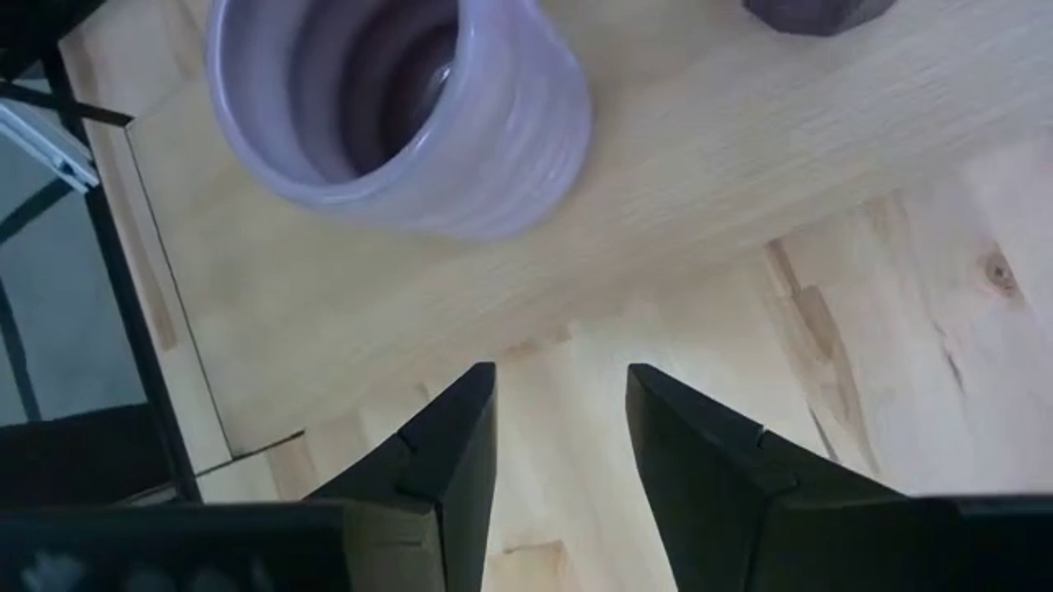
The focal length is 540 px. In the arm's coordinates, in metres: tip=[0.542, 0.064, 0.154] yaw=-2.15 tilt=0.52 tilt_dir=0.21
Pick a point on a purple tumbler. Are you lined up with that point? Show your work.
Purple tumbler: pixel (356, 81)
Spot straight below the gripper: (668, 335)
Offset right in the image ≈ -0.091 m
Offset up in the image ≈ 0.092 m
Image right, in the arm's axes = (cos(yaw), sin(yaw)) = (cos(-2.15), sin(-2.15)) = (-0.547, -0.837)
Image up, in the arm's axes = (-sin(yaw), cos(yaw)) = (0.837, -0.547)
Move = offset right · image right + offset up · image up = -0.091 · (-0.547, -0.837) + 0.092 · (0.837, -0.547) = (0.127, 0.026) m
Target = tip + move = (0.542, 0.064) + (0.127, 0.026) = (0.669, 0.090) m
Length of the move = √(0.127² + 0.026²) = 0.130 m
Lined up (within 0.02 m)? 0.130 ≥ 0.02, so no
